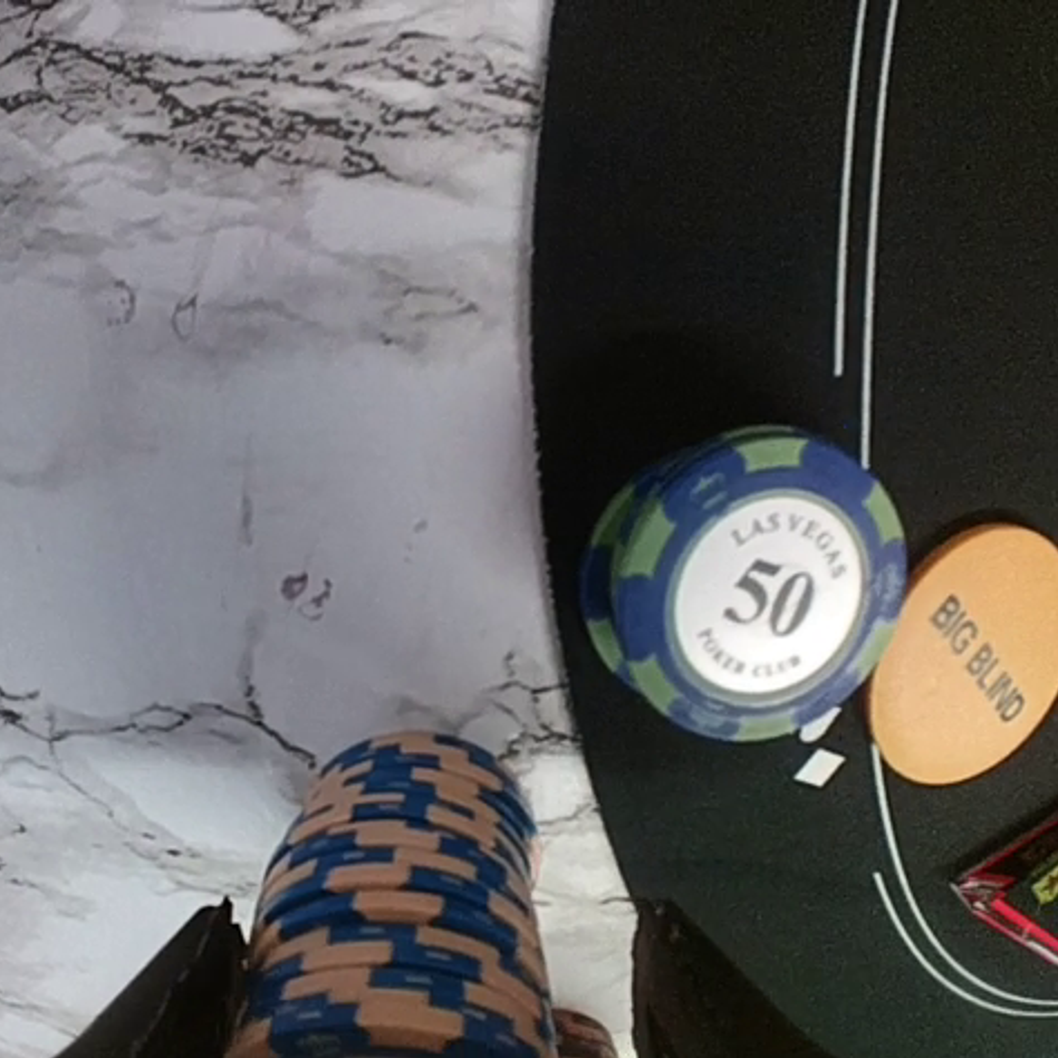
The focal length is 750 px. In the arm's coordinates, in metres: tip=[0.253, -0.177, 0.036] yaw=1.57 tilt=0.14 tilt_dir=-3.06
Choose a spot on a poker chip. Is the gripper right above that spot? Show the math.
Poker chip: pixel (751, 556)
Spot straight below the gripper: (438, 818)
Error right in the picture ≈ 0.039 m
Error up in the picture ≈ 0.051 m
Picture right, in the arm's axes = (cos(yaw), sin(yaw)) = (cos(1.57), sin(1.57)) = (0.001, 1.000)
Picture up, in the arm's axes = (-sin(yaw), cos(yaw)) = (-1.000, 0.001)
Move = error right × picture right + error up × picture up = 0.039 × (0.001, 1.000) + 0.051 × (-1.000, 0.001) = (-0.051, 0.039) m
Target = tip + move = (0.253, -0.177) + (-0.051, 0.039) = (0.202, -0.138) m
Distance to move = √((-0.051)² + 0.039²) = 0.064 m
Lined up (within 0.02 m)? 0.064 ≥ 0.02, so no
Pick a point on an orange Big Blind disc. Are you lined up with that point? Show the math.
Orange Big Blind disc: pixel (967, 679)
Spot straight below the gripper: (438, 818)
Error right in the picture ≈ 0.093 m
Error up in the picture ≈ 0.023 m
Picture right, in the arm's axes = (cos(yaw), sin(yaw)) = (cos(1.57), sin(1.57)) = (0.001, 1.000)
Picture up, in the arm's axes = (-sin(yaw), cos(yaw)) = (-1.000, 0.001)
Move = error right × picture right + error up × picture up = 0.093 × (0.001, 1.000) + 0.023 × (-1.000, 0.001) = (-0.023, 0.093) m
Target = tip + move = (0.253, -0.177) + (-0.023, 0.093) = (0.230, -0.084) m
Distance to move = √((-0.023)² + 0.093²) = 0.096 m
Lined up (within 0.02 m)? 0.096 ≥ 0.02, so no
